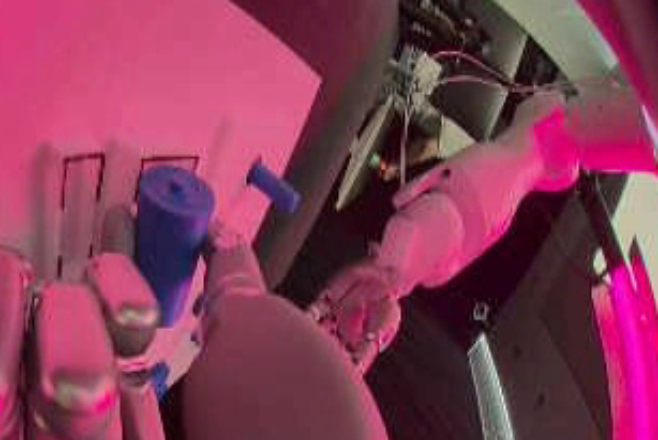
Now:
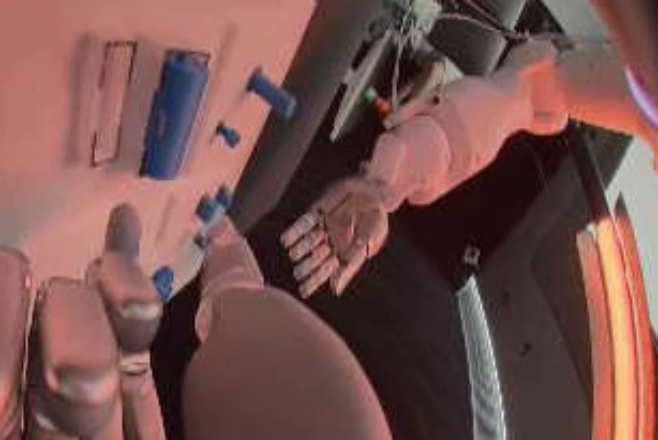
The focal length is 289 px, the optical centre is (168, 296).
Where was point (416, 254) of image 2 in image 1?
[425, 319]
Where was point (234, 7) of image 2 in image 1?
[228, 97]
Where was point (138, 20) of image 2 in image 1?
[109, 124]
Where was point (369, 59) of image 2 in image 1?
[372, 126]
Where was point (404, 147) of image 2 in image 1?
[415, 228]
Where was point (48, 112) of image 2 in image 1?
[3, 238]
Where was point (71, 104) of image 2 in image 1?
[31, 226]
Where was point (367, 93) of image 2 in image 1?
[371, 160]
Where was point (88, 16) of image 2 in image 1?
[45, 126]
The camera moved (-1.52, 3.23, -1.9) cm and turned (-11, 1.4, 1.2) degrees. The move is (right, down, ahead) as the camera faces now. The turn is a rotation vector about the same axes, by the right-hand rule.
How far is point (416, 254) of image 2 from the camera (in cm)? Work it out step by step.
In image 1: (425, 319)
Lens distortion: too large to triangulate
Estimated depth ≈ 177.4 cm
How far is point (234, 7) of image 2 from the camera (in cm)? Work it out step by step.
In image 1: (228, 97)
Lens distortion: too large to triangulate
Estimated depth ≈ 16.4 cm
